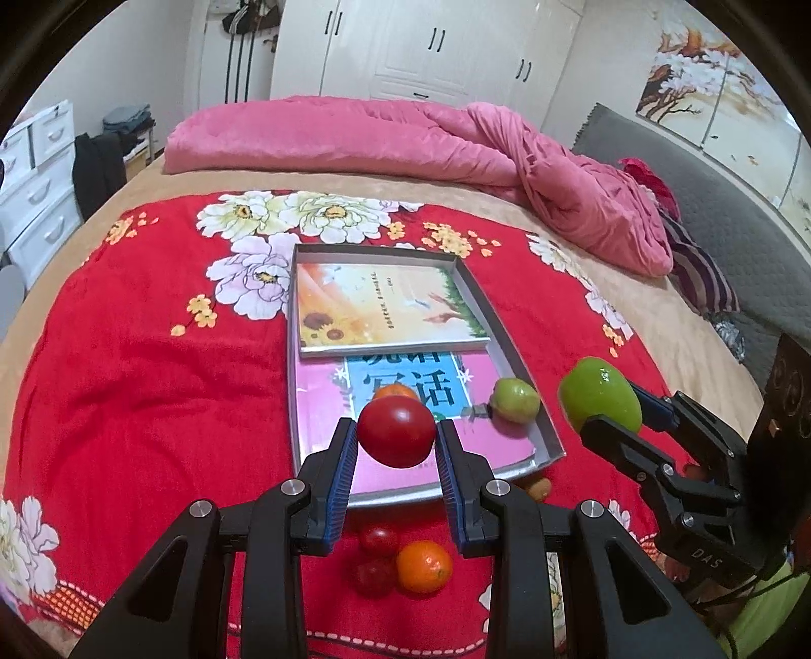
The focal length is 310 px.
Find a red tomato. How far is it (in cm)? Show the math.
Pixel: (395, 426)
Edge pixels: (385, 464), (406, 396)
Apparent span = sqrt((406 - 385)**2 + (464 - 396)**2) = 71 px
Actual span ~ 2.7 cm
Distance = focal length * actual span / apparent span = 310 * 2.7 / 71 = 11.8 cm
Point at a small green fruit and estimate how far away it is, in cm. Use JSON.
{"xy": [592, 390], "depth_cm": 13.0}
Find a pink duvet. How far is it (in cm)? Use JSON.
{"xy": [603, 218], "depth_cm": 58.1}
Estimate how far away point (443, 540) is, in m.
0.207
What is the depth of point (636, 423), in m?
0.120
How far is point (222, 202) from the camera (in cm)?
40.4
